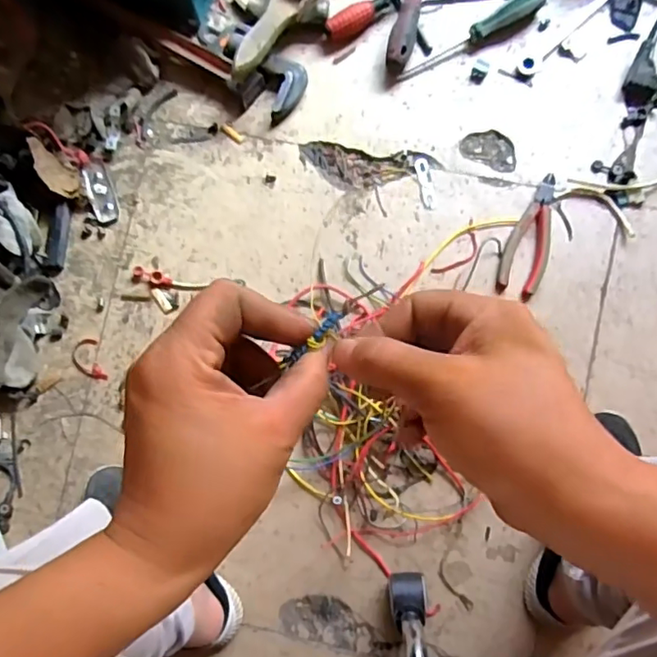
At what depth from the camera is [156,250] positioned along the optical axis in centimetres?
74.3

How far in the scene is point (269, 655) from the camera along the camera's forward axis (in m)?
0.622

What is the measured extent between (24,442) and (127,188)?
13.77 inches

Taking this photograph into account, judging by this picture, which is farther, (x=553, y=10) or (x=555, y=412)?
(x=553, y=10)

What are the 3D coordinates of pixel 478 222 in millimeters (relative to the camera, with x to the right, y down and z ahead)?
(182, -122, 723)

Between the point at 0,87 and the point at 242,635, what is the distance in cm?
72.7

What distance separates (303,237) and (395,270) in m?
0.124

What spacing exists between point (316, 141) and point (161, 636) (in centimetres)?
60.0

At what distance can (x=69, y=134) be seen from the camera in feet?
2.519

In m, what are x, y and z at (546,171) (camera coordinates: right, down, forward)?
(0.266, -0.184, 0.738)

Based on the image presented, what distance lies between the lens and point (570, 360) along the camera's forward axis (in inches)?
26.80

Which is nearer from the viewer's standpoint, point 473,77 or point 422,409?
point 422,409

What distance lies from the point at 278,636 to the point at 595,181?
66.8cm

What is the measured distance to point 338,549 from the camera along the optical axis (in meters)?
0.633

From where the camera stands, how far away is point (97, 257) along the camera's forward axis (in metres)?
0.747

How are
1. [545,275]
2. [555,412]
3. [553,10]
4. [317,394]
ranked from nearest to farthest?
[555,412] < [317,394] < [545,275] < [553,10]

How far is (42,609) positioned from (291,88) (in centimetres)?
69.6

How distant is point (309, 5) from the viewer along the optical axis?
772 millimetres

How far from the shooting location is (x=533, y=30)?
2.559 ft

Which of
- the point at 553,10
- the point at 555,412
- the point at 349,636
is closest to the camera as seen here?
the point at 555,412

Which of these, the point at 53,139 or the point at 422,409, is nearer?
the point at 422,409

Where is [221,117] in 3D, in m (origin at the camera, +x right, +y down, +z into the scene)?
(-0.138, -0.262, 0.779)

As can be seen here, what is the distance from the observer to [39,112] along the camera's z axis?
0.765m
